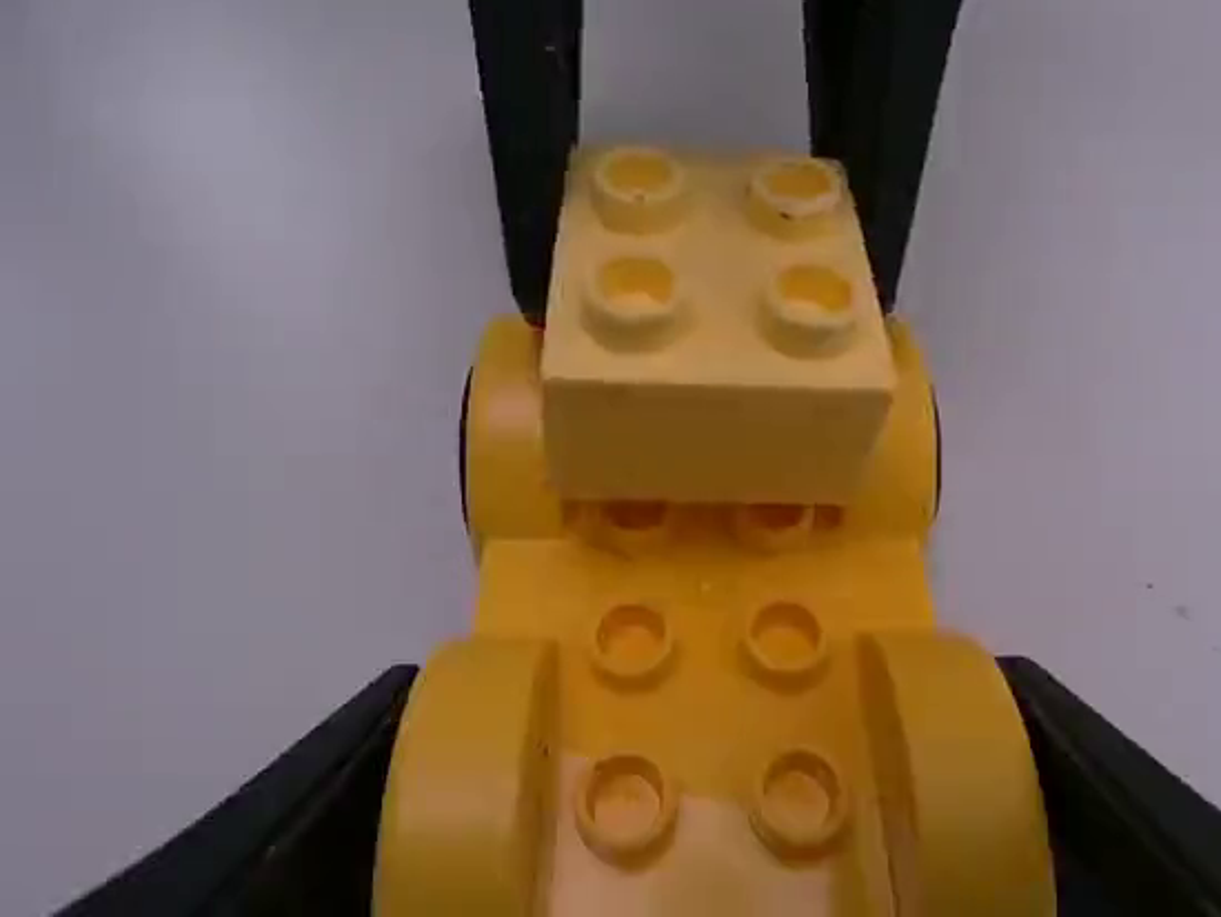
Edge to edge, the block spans 3.2 centimeters.
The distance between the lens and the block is 8.1 centimeters.
